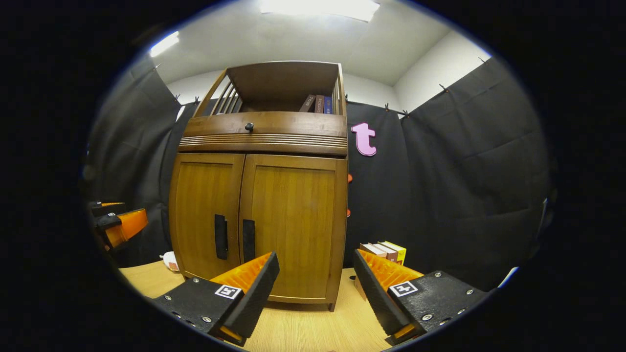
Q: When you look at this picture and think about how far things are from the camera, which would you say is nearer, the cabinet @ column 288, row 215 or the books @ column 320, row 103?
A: The cabinet.
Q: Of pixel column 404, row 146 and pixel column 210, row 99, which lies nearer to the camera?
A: Pixel column 210, row 99.
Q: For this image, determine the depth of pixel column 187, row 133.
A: 41.5 cm.
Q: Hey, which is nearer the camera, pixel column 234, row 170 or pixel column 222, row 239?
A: Pixel column 222, row 239.
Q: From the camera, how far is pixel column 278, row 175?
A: 41.6 cm.
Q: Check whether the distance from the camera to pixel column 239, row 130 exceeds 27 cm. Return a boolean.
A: True
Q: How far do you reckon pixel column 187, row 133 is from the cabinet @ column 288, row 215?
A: 51.1 cm.
